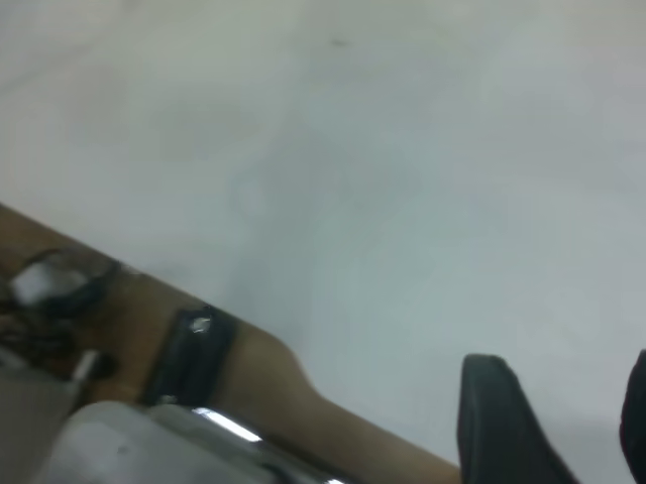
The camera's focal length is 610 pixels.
- Checking: how far is the bare white table located at (x=404, y=182) from my camera right now? Measure in cm. Digits only.
= 47.1
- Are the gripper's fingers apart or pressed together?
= Apart
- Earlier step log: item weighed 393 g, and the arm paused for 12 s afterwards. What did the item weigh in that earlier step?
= The item weighed 393 g.
- Where along the depth axis is the spot at (x=480, y=420), counting from the camera? Measure in cm. Digits only.
= 9.9
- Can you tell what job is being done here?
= No clear task is visible
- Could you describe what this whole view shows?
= A pale, whitish surface fills most of the blurry view, with a brown edge running diagonally along the lower left. Some grey, white and black items are crowded in the bottom left corner. Two dark gripper fingers poke in at the bottom right.
